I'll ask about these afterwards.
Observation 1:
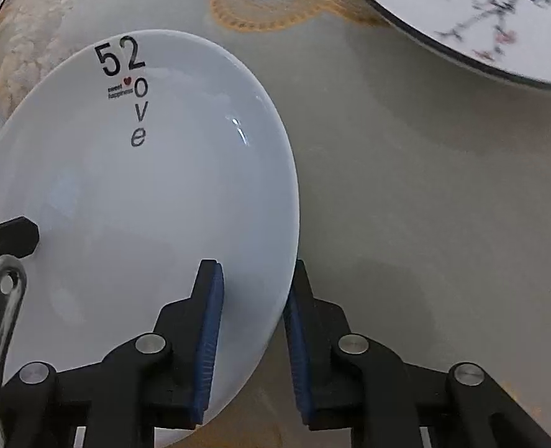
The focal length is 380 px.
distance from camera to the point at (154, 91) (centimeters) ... 15.3
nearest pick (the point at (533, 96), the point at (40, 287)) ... point at (533, 96)
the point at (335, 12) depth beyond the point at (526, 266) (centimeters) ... 3.9
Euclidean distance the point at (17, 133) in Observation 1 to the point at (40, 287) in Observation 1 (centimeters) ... 8.0
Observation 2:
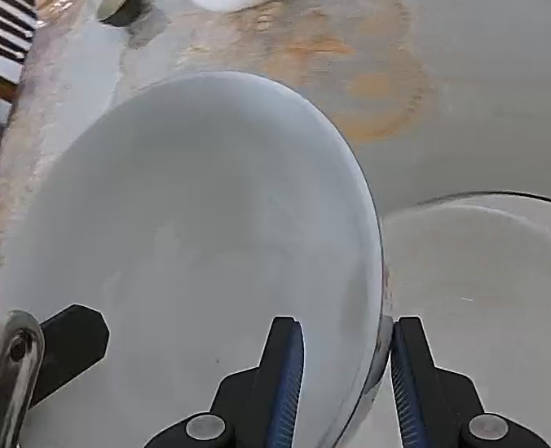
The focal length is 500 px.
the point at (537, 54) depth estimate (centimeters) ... 26.2
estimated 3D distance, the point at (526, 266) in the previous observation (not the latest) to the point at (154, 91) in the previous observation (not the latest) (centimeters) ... 16.7
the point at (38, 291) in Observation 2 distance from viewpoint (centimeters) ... 15.4
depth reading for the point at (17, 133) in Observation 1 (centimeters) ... 16.0
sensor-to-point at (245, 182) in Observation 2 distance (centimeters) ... 15.6
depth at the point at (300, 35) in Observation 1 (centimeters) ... 16.0
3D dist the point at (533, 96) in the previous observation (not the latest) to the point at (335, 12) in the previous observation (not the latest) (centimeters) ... 9.9
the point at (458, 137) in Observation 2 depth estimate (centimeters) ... 27.4
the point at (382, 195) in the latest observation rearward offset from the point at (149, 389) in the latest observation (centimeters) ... 13.1
